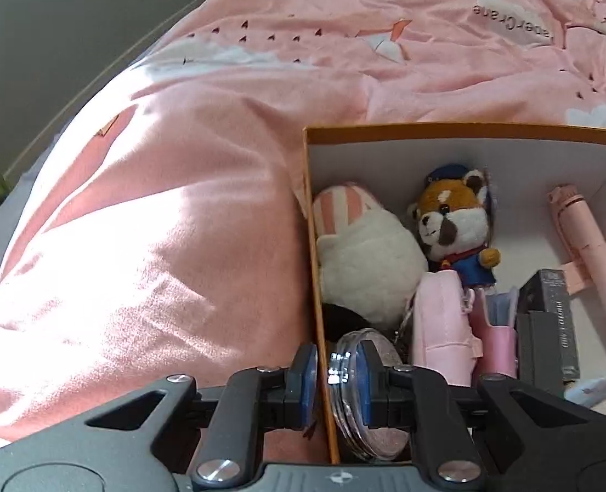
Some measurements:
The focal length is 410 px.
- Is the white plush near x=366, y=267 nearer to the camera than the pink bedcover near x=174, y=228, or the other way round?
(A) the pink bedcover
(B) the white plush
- (A)
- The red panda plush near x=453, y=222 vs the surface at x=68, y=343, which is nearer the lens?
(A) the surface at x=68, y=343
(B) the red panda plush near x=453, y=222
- (A)
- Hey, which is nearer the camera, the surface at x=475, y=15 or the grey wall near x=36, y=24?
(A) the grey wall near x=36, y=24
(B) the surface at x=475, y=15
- (B)
